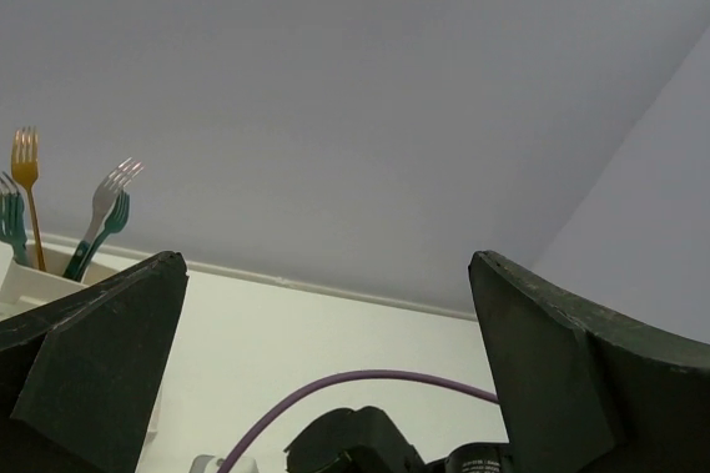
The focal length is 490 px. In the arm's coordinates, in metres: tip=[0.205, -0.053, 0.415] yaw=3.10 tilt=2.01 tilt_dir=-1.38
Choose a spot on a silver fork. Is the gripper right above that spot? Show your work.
Silver fork: pixel (115, 181)
Spot straight below the gripper: below the picture
Offset right in the picture ≈ -0.161 m
Offset up in the picture ≈ 0.319 m
Picture right, in the arm's axes = (cos(yaw), sin(yaw)) = (cos(3.10), sin(3.10)) = (-0.999, 0.042)
Picture up, in the arm's axes = (-sin(yaw), cos(yaw)) = (-0.042, -0.999)
Move = offset right · picture right + offset up · picture up = -0.161 · (-0.999, 0.042) + 0.319 · (-0.042, -0.999) = (0.147, -0.325) m
Target = tip + move = (0.205, -0.053) + (0.147, -0.325) = (0.352, -0.378) m
Distance to move = √(0.147² + (-0.325)²) = 0.357 m
Lined up (within 0.02 m)? 0.357 ≥ 0.02, so no
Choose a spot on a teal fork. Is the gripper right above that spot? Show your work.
Teal fork: pixel (115, 221)
Spot straight below the gripper: below the picture
Offset right in the picture ≈ -0.150 m
Offset up in the picture ≈ 0.319 m
Picture right, in the arm's axes = (cos(yaw), sin(yaw)) = (cos(3.10), sin(3.10)) = (-0.999, 0.042)
Picture up, in the arm's axes = (-sin(yaw), cos(yaw)) = (-0.042, -0.999)
Move = offset right · picture right + offset up · picture up = -0.150 · (-0.999, 0.042) + 0.319 · (-0.042, -0.999) = (0.136, -0.325) m
Target = tip + move = (0.205, -0.053) + (0.136, -0.325) = (0.341, -0.378) m
Distance to move = √(0.136² + (-0.325)²) = 0.352 m
Lined up (within 0.02 m)? 0.352 ≥ 0.02, so no
